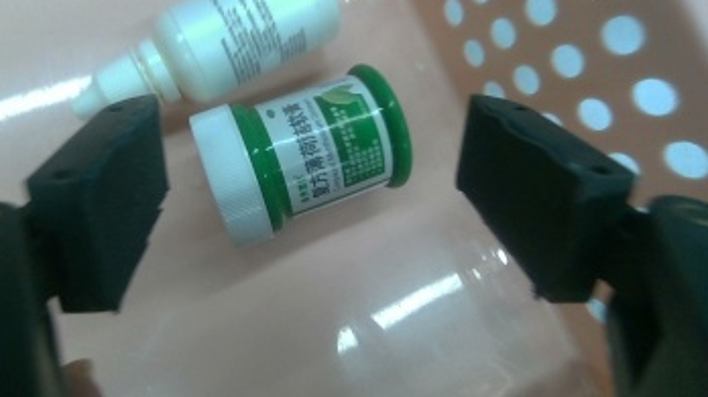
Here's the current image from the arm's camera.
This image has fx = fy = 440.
- To set a sponge in the same half of the image as the white dropper bottle @ <239, 29>, should the robot put it in the left or right half?
- Left.
- A crop window starts centred on the image; to move it farther from the white dropper bottle @ <239, 29>, should it slide left or right?
- Right.
- Scanning the photo from top to bottom, do you reach the green jar after the white dropper bottle @ <239, 29>?
- Yes.
- A caption banner slides in from one edge of the photo. From which edge, top or bottom, must it come to cover the green jar before the white dropper bottle @ <239, 29>?
- Bottom.
